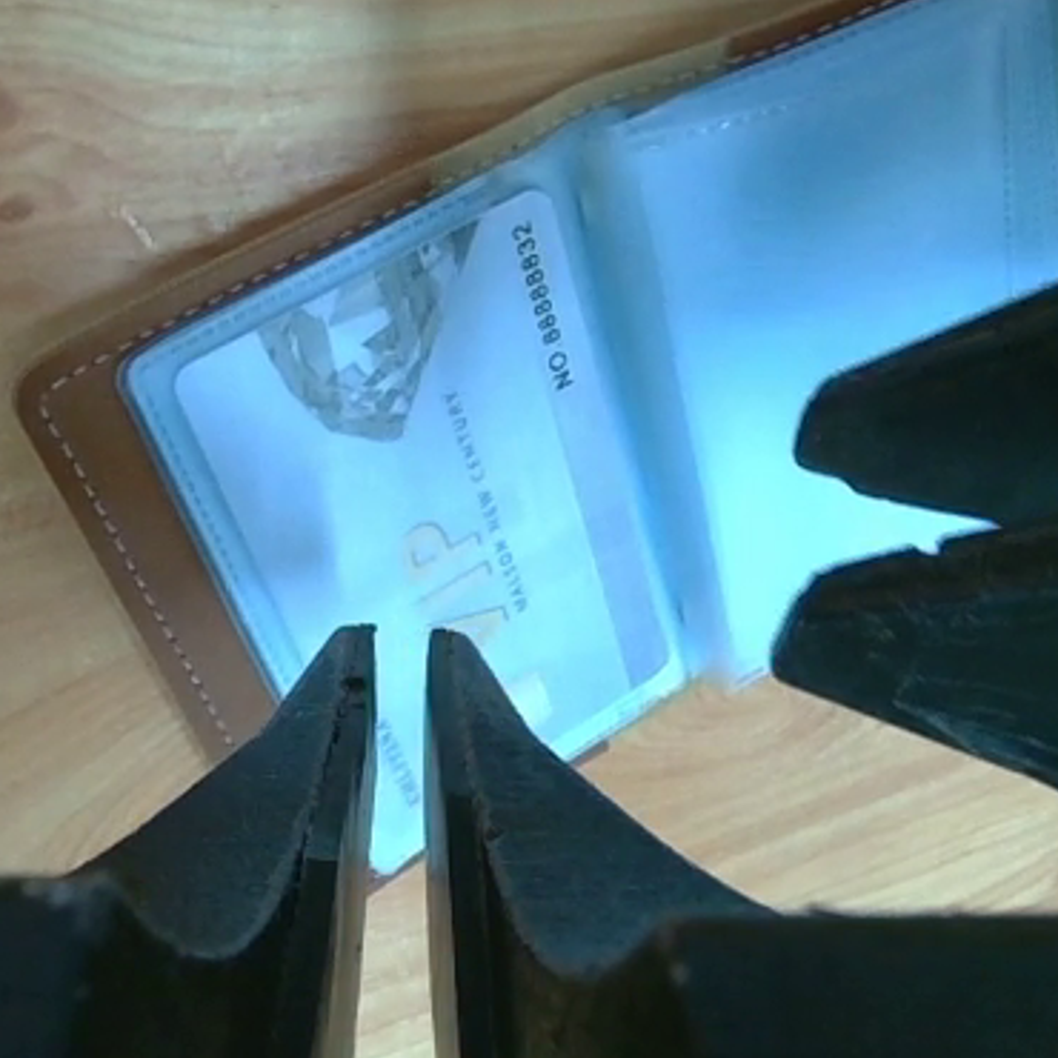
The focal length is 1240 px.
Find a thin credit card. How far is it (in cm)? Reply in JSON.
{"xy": [398, 473], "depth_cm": 15.8}
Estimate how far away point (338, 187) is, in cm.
15.5
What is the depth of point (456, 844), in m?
0.089
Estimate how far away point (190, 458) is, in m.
0.149
